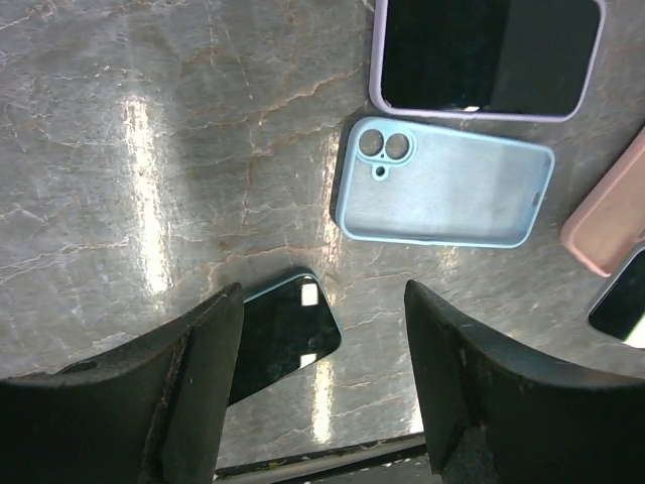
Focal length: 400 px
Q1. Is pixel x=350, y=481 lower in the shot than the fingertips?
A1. yes

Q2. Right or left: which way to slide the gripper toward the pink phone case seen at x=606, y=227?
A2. right

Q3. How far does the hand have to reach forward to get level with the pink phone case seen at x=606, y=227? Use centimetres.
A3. 13.7 centimetres

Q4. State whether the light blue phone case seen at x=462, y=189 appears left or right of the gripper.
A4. right

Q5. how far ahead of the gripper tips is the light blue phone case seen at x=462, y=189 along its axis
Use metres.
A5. 0.123 metres

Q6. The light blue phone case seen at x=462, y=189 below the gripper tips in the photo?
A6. no

